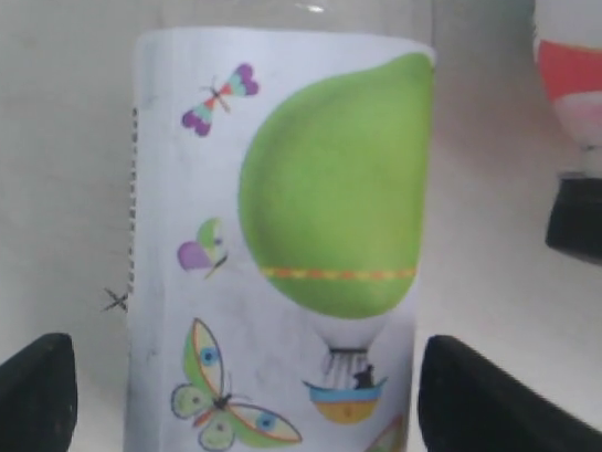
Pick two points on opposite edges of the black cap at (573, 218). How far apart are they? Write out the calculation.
True size ≈ 1.8 cm
Opposite edges: (573, 174), (573, 254)
Size in the image = 254 - 174 = 80 px
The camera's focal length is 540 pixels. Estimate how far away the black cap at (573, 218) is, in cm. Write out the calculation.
Depth = focal length × true size / size in the image = 540 × 1.8 / 80 = 12.2 cm
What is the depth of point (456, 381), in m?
0.102
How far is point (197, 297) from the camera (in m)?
0.099
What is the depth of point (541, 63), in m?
0.129
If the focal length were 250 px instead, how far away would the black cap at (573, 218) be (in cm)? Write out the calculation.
Depth = focal length × true size / size in the image = 250 × 1.8 / 80 = 5.6 cm
